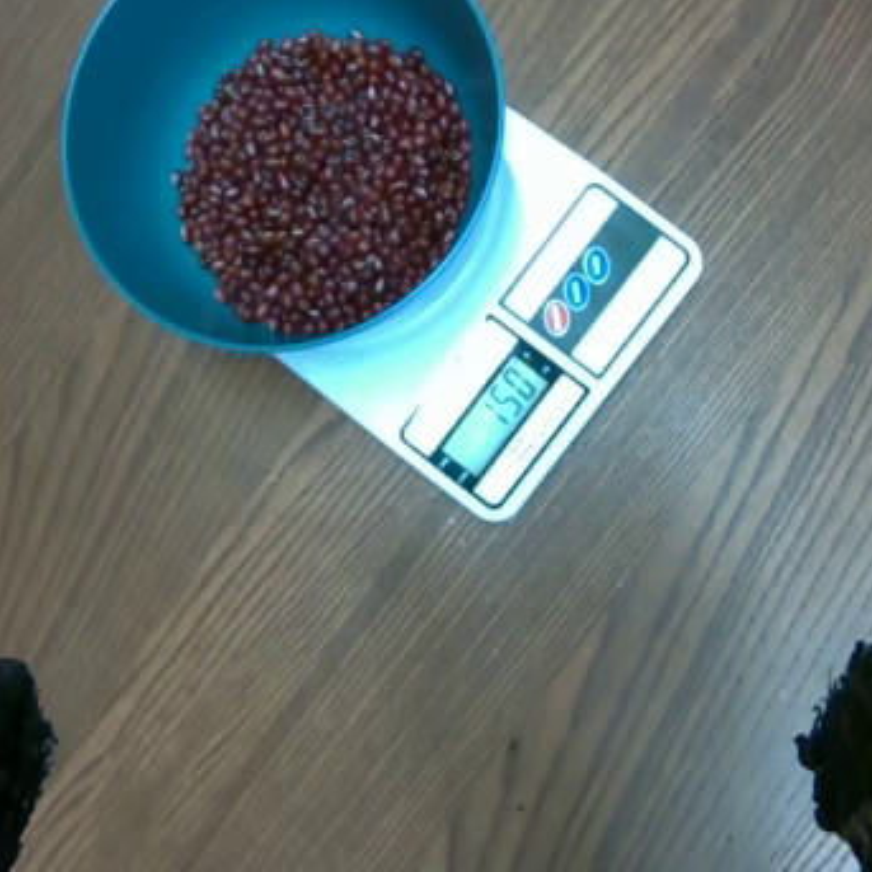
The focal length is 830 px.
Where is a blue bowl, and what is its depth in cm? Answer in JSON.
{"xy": [181, 24], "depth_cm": 33.5}
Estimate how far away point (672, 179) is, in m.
0.38
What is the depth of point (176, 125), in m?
0.36
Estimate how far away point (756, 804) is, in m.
0.35
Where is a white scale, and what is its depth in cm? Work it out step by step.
Position in the image: (476, 380)
Opposite edges: (390, 445), (606, 175)
Apparent size = sqrt((606 - 390)^2 + (445 - 175)^2) = 346 px
Actual size: about 15.2 cm
Depth = focal length * actual size / apparent size = 830 * 15.2 / 346 = 36.5 cm
